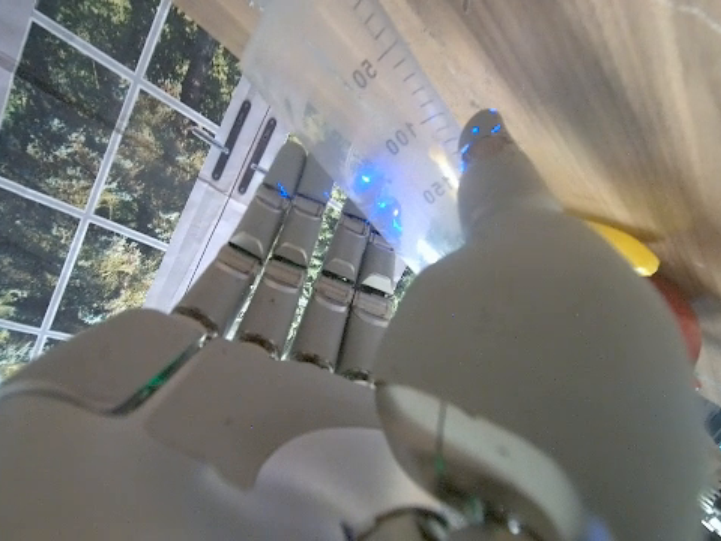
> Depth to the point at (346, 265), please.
12.2 centimeters
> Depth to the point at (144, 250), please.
49.7 centimeters
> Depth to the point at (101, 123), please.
43.7 centimeters
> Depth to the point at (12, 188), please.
40.0 centimeters
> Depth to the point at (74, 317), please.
46.4 centimeters
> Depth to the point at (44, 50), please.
39.1 centimeters
